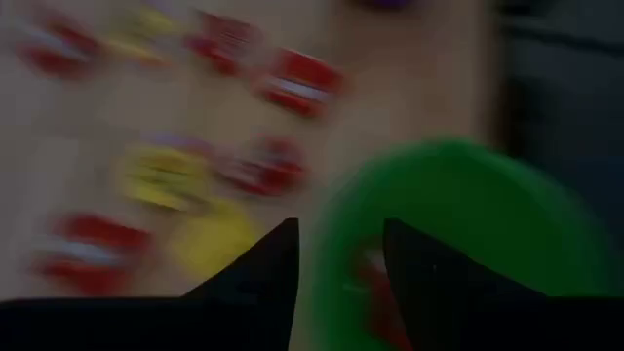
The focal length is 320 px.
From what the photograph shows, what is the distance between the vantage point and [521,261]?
208 mm

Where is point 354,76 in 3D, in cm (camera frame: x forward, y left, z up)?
(37.1, -4.7, 12.0)

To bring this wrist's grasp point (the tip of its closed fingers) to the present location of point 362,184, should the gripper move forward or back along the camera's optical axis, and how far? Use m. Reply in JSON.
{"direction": "forward", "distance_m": 0.076}

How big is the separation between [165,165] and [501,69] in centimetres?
40.2

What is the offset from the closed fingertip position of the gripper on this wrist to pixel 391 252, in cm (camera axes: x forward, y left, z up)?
(-1.4, -1.3, -0.3)

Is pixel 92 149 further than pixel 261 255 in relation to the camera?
Yes

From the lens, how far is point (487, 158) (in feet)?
0.62

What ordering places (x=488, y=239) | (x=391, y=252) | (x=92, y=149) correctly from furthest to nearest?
(x=92, y=149) → (x=488, y=239) → (x=391, y=252)

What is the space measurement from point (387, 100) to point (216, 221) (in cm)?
22.7

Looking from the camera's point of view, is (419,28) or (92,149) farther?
(419,28)

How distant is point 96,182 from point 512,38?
510mm

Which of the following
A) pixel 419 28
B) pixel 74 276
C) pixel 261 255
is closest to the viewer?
pixel 261 255

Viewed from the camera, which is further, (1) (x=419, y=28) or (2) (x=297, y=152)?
(1) (x=419, y=28)

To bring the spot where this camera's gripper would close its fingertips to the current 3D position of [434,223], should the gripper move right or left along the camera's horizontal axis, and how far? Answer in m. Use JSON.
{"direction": "right", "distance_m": 0.071}

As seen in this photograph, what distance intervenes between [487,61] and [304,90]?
23.3cm

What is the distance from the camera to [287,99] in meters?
0.35

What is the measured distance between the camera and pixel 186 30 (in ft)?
1.25

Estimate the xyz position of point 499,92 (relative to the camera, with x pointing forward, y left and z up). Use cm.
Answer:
(37.3, -22.1, 10.3)

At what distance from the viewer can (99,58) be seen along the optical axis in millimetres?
362

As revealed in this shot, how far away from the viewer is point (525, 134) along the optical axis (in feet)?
1.04

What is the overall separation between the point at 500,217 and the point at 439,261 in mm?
162

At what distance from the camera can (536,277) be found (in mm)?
201

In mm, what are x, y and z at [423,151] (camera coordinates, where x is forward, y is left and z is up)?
(190, -66, 16)

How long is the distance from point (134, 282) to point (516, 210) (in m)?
0.31

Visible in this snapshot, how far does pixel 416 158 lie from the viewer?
0.19 metres

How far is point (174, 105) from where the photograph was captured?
34.6 centimetres

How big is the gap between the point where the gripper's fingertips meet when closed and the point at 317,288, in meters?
0.07
